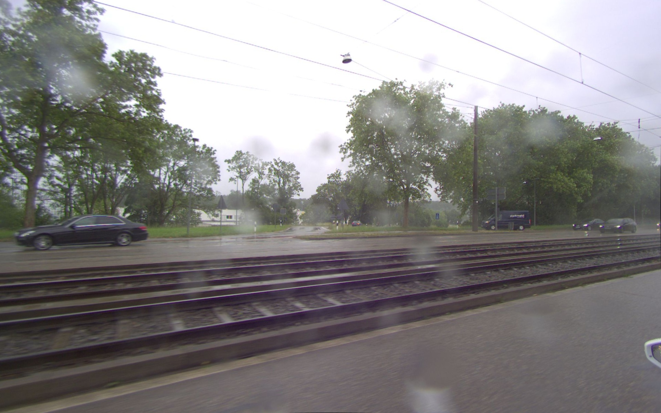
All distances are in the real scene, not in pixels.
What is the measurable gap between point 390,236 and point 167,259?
14.1m

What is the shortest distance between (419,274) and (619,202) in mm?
75400

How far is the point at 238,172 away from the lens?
70.7m

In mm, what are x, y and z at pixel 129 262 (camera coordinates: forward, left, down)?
(8529, 5111, 1304)

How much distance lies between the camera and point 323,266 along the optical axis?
9802mm

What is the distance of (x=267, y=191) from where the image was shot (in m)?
77.4

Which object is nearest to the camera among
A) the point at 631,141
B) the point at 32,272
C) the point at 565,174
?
the point at 32,272

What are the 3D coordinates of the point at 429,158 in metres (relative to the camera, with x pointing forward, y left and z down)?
(32.88, -9.35, -4.71)

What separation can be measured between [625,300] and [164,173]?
178ft

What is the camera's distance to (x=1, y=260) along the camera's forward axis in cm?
971

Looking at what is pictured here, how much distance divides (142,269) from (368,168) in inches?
1054

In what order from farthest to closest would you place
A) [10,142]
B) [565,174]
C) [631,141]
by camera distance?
[631,141] > [565,174] > [10,142]

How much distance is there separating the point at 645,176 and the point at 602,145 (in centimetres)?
1806

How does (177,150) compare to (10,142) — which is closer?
(10,142)

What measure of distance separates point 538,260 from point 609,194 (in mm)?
64057

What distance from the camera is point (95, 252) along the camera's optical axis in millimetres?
11855

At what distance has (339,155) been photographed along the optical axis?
36.8 m

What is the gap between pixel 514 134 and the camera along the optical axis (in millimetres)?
46543

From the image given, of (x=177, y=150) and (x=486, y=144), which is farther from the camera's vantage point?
(x=486, y=144)

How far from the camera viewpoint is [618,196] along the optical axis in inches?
2365

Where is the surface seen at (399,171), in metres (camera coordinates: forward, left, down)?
(33.71, -6.64, -3.56)

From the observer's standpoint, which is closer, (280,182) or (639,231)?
(639,231)

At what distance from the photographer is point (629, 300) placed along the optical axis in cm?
559
